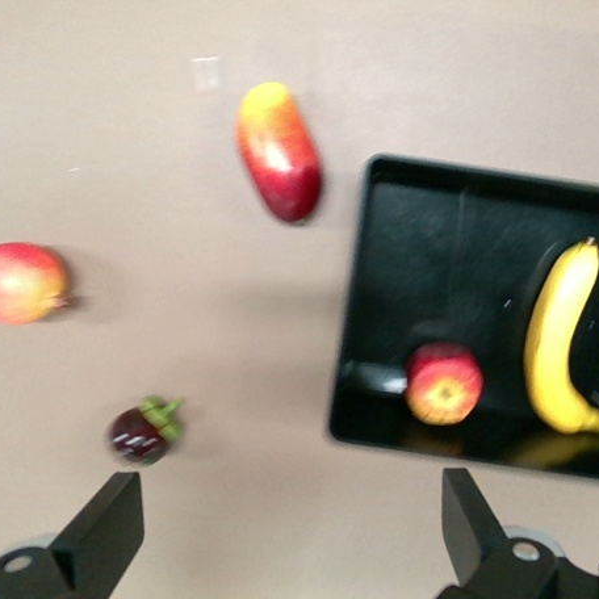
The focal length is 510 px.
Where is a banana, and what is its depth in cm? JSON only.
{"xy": [560, 336], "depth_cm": 47.1}
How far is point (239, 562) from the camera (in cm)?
58.1
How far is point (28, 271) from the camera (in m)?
0.46
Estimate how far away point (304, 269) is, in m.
0.50
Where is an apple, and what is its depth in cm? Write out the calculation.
Location: (445, 384)
Opposite edges: (407, 383), (482, 383)
Apparent size = 482 - 407 = 75 px
Real size ~ 6.7 cm
Distance from the camera = focal length * real size / apparent size = 510 * 6.7 / 75 = 45.6 cm
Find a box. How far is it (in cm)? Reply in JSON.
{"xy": [481, 272], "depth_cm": 49.7}
